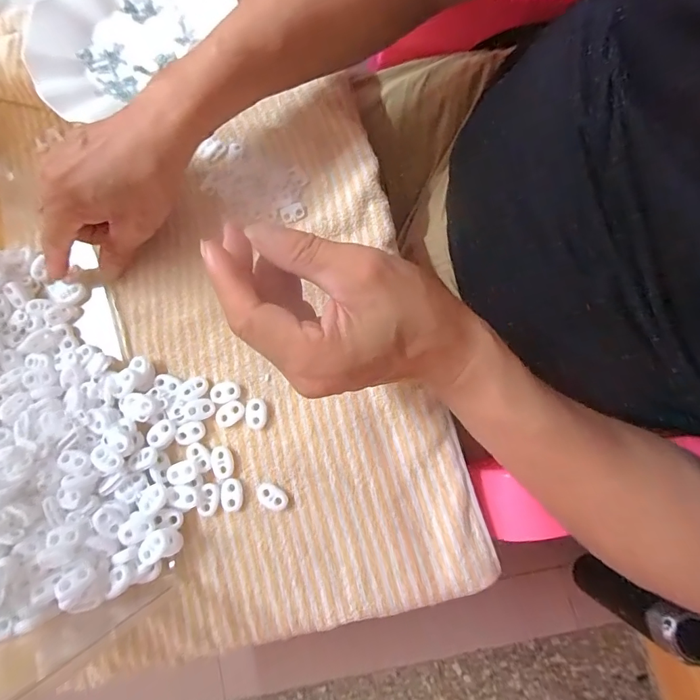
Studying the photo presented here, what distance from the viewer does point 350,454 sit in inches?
12.43

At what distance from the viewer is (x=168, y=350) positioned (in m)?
0.328

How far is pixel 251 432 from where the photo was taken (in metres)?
0.318

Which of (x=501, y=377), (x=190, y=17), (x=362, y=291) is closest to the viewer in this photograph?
(x=362, y=291)

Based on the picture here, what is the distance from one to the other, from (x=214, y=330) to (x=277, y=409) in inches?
3.12

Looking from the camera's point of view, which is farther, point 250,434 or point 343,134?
point 343,134

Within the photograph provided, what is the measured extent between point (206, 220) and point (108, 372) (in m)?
0.141

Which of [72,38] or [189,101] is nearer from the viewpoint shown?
[189,101]

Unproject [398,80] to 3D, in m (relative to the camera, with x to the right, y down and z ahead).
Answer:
(0.046, -0.268, 0.429)

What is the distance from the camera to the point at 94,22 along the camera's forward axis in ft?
1.212

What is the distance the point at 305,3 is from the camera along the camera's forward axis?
27.4 centimetres

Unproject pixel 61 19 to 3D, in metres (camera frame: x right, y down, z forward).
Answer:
(-0.261, -0.298, 0.361)

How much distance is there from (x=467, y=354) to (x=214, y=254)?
0.130 metres

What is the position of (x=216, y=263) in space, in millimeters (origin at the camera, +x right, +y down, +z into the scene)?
(-61, -40, 192)

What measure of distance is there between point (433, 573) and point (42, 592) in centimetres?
25.0

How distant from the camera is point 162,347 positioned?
0.328 m

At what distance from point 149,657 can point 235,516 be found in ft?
0.355

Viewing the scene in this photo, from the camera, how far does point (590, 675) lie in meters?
0.750

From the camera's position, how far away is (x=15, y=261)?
31.9 centimetres

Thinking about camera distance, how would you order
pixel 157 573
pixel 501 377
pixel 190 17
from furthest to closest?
1. pixel 190 17
2. pixel 157 573
3. pixel 501 377

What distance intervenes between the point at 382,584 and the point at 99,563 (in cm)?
19.0

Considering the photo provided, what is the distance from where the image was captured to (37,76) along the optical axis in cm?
34.3

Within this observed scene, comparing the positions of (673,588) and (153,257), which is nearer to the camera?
(673,588)
